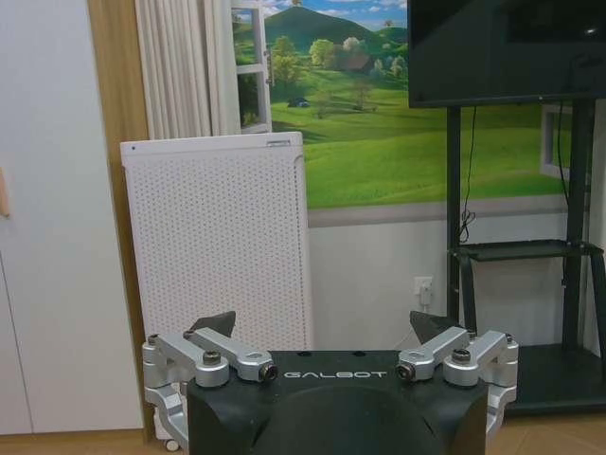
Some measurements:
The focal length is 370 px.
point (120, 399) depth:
1.30 meters.
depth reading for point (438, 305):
1.74 meters.
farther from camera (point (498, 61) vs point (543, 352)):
Point (543, 352).
